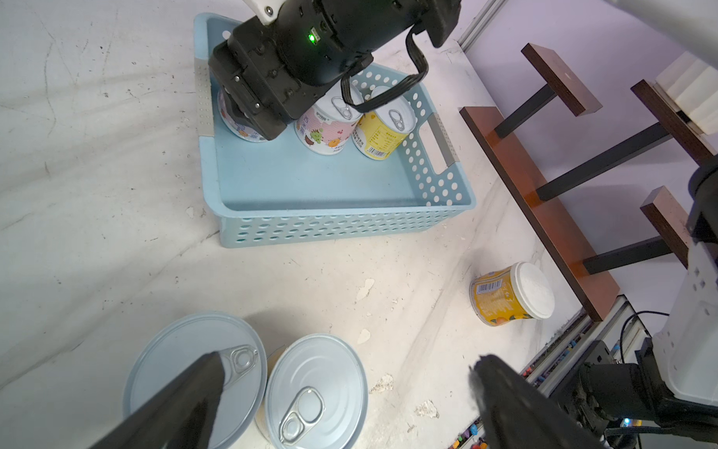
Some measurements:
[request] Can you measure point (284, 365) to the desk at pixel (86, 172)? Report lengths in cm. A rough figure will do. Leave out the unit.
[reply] 23
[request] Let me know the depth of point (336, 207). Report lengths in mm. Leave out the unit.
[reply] 328
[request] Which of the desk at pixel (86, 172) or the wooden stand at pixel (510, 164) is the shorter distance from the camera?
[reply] desk
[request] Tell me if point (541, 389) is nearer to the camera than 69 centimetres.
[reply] Yes
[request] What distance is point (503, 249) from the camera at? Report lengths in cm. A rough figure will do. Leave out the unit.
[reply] 46
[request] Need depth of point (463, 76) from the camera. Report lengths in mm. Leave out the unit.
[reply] 701
